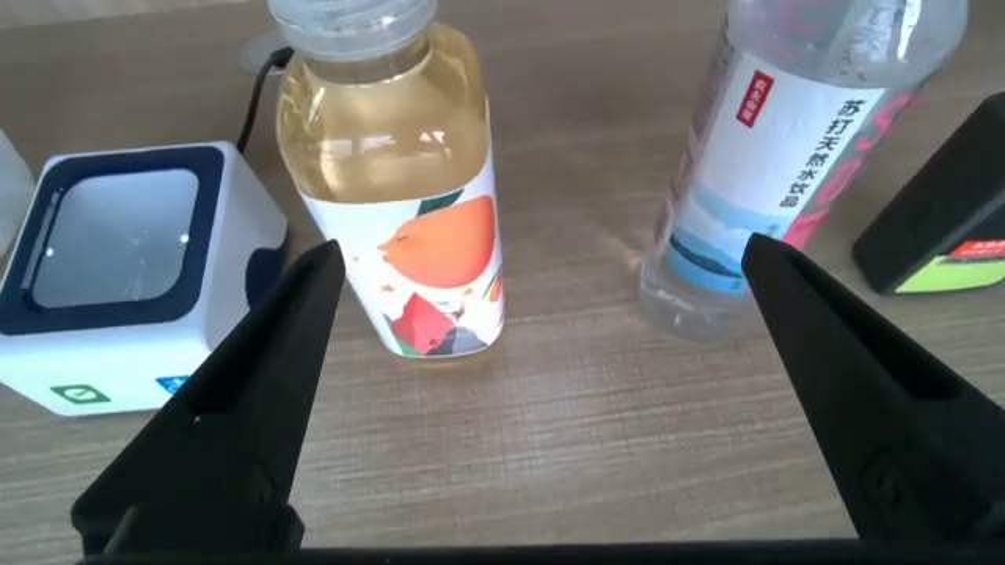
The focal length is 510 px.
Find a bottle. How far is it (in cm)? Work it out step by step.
Position in the image: (382, 116)
Edge pixels: (296, 184), (491, 167)
Size in pixels = √((491 - 296)² + (184 - 167)²) = 196 px
True size ≈ 5.9 cm
Depth = focal length · true size / size in pixels = 510 · 5.9 / 196 = 15.4 cm
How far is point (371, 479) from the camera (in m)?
0.223
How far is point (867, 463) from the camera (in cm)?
8.0
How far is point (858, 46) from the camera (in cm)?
12.7
